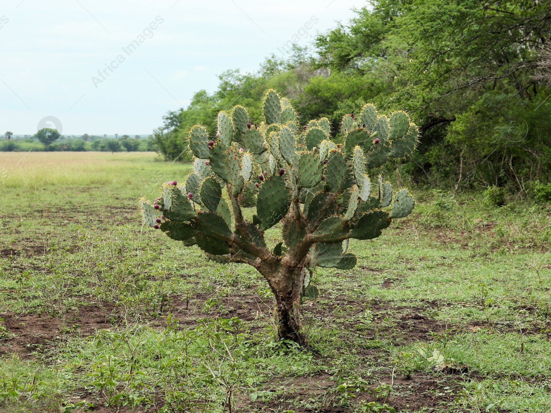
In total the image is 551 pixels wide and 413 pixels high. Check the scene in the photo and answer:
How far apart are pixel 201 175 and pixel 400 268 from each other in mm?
3761

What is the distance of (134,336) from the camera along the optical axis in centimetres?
388

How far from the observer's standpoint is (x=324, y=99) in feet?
64.7

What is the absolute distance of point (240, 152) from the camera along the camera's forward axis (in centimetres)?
426

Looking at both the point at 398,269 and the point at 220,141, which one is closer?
the point at 220,141

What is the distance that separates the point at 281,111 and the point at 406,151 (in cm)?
127

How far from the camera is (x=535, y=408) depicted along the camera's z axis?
2930 mm

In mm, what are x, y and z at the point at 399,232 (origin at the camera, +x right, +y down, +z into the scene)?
(2458, 523, 9566)

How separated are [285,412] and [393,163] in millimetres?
13650

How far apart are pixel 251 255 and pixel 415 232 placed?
574cm

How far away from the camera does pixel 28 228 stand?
920 centimetres

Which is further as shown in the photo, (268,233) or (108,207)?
(108,207)

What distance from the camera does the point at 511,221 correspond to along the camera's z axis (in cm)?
923

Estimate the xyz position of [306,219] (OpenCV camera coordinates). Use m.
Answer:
(0.27, 0.11, 4.13)

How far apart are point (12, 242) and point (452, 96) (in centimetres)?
1079

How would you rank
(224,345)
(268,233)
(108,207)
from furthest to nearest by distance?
(108,207)
(268,233)
(224,345)

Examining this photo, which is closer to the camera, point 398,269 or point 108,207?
point 398,269

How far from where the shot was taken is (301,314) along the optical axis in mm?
4954

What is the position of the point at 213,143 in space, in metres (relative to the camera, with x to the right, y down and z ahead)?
(-0.50, -0.51, 3.91)

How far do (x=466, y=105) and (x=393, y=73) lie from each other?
367 cm

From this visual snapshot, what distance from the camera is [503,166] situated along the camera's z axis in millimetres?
12172

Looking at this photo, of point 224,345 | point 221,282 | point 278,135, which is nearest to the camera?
point 224,345

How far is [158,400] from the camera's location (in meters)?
3.18
